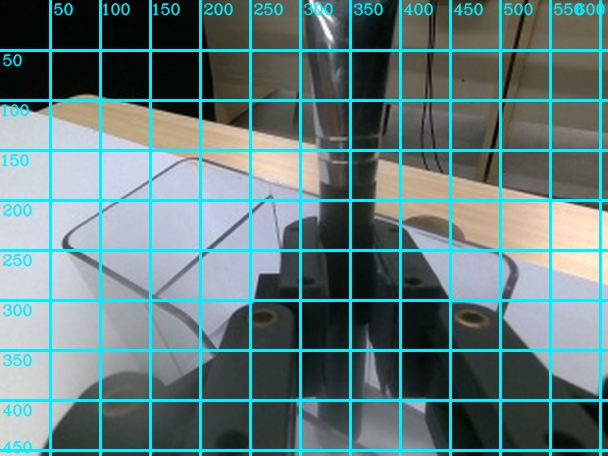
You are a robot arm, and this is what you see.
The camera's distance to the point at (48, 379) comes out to 0.209 m.
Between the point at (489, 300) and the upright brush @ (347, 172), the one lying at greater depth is the point at (489, 300).
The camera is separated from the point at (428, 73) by 1.243 m.
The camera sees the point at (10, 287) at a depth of 0.263 m.
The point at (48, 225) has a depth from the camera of 0.311 m.
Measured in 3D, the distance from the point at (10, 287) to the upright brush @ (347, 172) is 0.272 m.
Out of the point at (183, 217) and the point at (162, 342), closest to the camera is the point at (162, 342).
